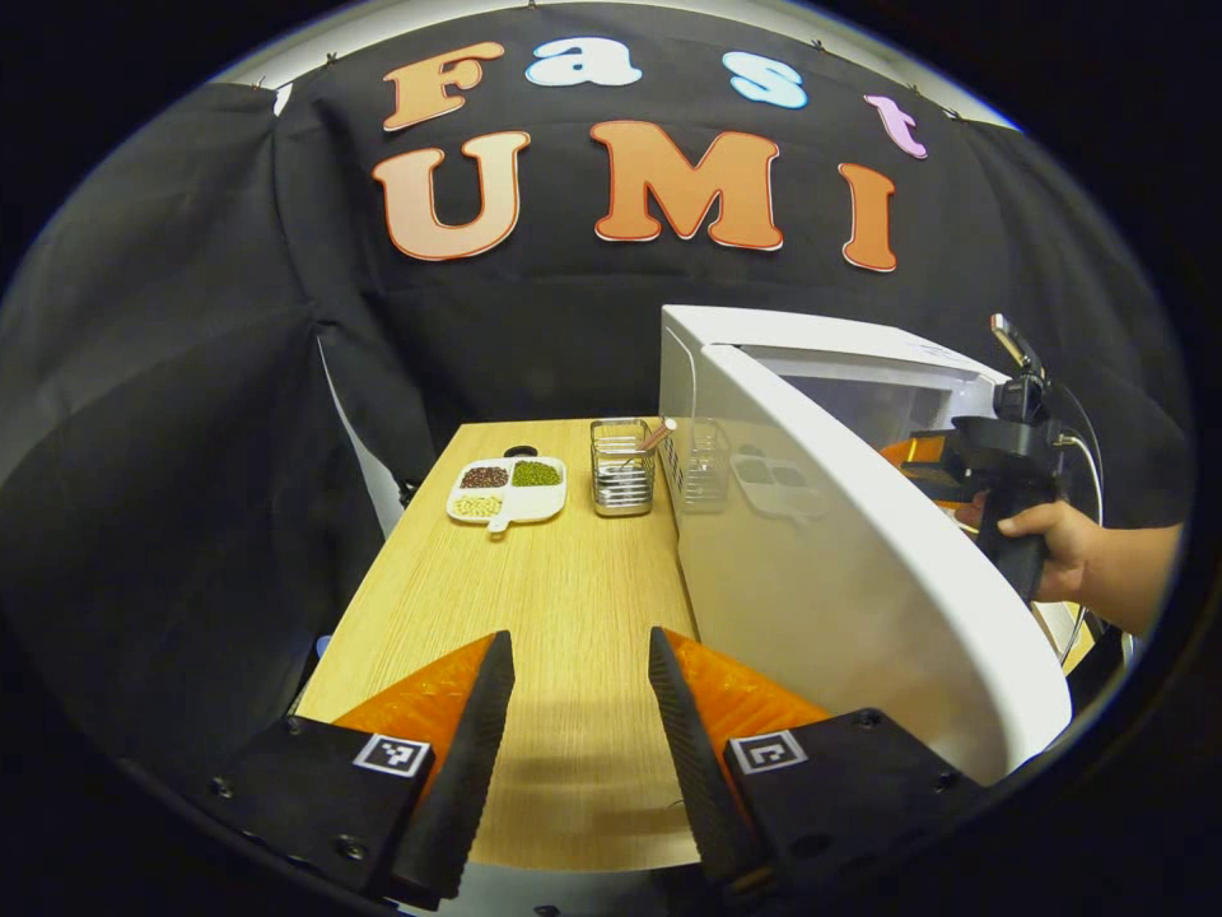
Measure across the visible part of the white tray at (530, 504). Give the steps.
Real size ≈ 16.1 cm
Edges: (446, 500), (566, 489)
Size in pixels = √((566 − 446)² + (500 − 489)²) = 121 px
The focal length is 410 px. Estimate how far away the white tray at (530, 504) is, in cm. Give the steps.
Distance = focal length × real size ÷ size in pixels = 410 × 16.1 ÷ 121 = 54.6 cm
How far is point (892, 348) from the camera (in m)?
0.33
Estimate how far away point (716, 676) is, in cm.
9.9
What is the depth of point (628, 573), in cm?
41.1
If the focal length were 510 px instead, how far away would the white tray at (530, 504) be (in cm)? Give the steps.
Distance = focal length × real size ÷ size in pixels = 510 × 16.1 ÷ 121 = 67.9 cm
